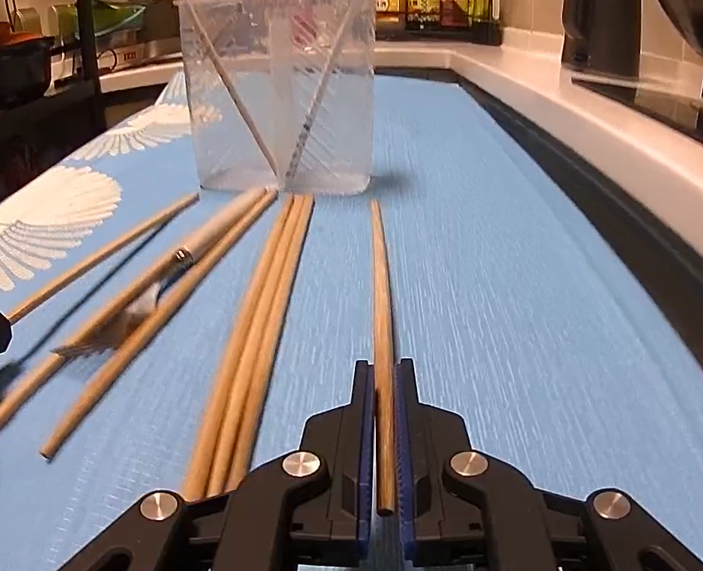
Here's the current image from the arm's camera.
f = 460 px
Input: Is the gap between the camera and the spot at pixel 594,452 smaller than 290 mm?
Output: Yep.
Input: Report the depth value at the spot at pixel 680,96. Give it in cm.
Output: Seen from the camera, the spot at pixel 680,96 lies at a depth of 51.9 cm.
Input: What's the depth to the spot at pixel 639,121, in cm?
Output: From where the picture was taken, the spot at pixel 639,121 is about 35.4 cm away.
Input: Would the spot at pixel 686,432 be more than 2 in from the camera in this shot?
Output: Yep.
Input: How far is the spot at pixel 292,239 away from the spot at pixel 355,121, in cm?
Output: Going straight from the spot at pixel 292,239 to the spot at pixel 355,121 covers 10.8 cm.
